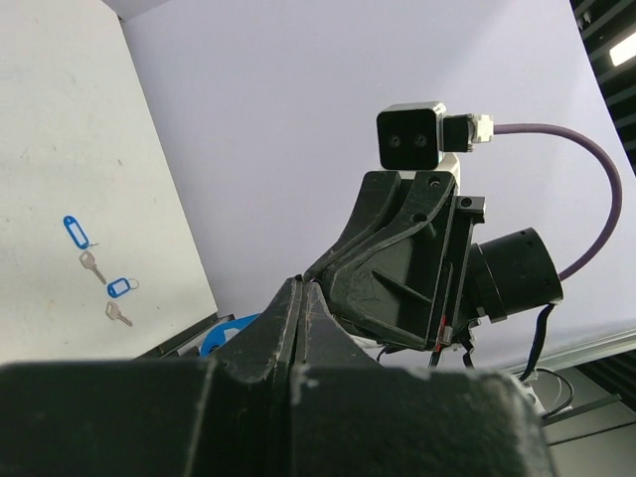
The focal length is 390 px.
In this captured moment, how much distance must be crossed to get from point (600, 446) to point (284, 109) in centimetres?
377.9

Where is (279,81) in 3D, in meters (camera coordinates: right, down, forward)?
(-0.081, -0.360, 0.872)

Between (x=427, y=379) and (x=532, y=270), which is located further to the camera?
(x=532, y=270)

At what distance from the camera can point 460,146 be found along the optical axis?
0.834 feet

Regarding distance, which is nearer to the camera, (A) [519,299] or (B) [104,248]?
(A) [519,299]

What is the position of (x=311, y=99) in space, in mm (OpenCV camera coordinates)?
(-10, -317, 864)

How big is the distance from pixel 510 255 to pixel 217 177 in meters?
0.73

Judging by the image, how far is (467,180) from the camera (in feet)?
2.64

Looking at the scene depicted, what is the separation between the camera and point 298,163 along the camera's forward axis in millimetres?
874

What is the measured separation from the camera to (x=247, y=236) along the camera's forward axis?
89.6 centimetres

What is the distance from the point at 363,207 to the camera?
0.746 feet

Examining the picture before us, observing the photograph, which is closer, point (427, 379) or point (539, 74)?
point (427, 379)

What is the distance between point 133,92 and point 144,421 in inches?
36.39

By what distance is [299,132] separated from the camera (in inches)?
34.30

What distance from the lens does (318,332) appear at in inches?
3.66

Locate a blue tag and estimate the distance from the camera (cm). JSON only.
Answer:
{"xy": [76, 231], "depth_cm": 52.0}

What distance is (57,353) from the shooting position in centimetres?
43.2
